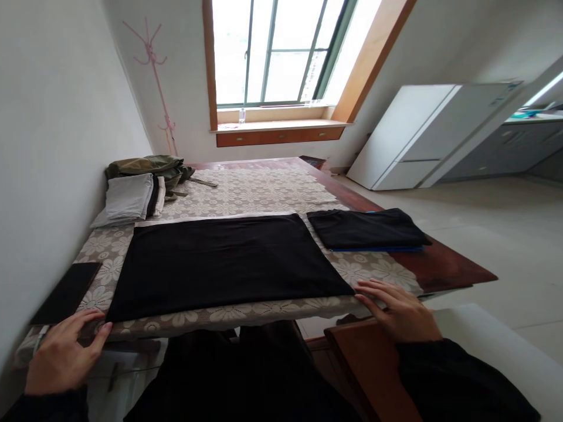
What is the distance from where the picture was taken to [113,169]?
600 millimetres

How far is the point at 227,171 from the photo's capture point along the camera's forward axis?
93.5 cm

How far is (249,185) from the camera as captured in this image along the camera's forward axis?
82.8 cm

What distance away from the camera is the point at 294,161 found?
1.178m

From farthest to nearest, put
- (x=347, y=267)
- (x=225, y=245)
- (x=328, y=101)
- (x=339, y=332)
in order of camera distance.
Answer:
(x=328, y=101)
(x=339, y=332)
(x=347, y=267)
(x=225, y=245)

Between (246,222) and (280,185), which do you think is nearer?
(246,222)

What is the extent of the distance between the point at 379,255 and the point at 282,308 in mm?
338

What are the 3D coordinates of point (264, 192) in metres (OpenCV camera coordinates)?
(-0.077, -0.103, 0.792)

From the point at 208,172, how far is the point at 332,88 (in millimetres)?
2647

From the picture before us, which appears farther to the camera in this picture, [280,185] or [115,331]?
[280,185]

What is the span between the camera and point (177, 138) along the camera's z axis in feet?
5.033

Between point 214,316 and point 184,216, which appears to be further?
point 184,216

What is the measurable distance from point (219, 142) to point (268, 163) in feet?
3.774

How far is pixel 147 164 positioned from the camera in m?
0.625

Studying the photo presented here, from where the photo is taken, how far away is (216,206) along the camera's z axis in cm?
65.2

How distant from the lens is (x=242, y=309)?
376 mm

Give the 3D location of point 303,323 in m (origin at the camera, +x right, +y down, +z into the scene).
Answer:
(0.108, 0.870, 1.180)

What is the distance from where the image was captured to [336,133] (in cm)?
257.8

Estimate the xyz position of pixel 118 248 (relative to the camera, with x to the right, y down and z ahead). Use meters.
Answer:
(-0.455, 0.145, 0.408)

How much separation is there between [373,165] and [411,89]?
89.9 centimetres

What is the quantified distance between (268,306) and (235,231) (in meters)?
0.254

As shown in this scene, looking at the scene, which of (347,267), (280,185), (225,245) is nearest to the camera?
(225,245)

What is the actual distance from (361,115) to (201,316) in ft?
9.274
